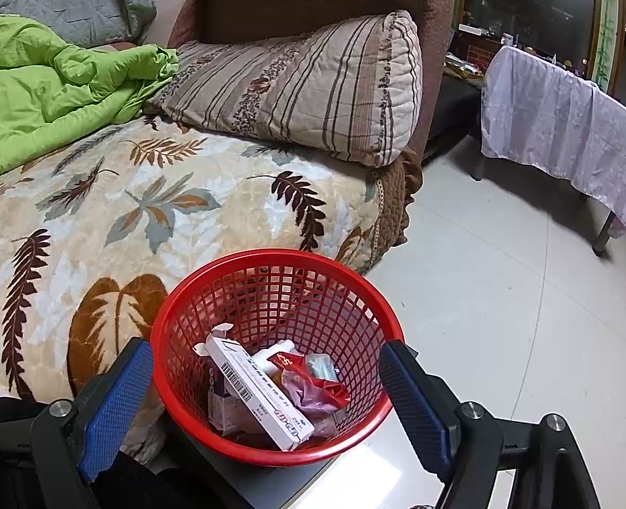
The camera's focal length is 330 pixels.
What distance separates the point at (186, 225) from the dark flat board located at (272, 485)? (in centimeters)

32 centimeters

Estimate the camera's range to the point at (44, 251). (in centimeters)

29 centimeters

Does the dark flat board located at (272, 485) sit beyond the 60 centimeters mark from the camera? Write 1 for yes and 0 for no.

0

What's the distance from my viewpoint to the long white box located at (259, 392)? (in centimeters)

24 centimeters

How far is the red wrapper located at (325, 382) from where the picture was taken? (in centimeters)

28 centimeters

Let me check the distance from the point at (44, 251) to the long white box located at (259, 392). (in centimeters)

30 centimeters

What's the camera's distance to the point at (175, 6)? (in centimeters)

73 centimeters

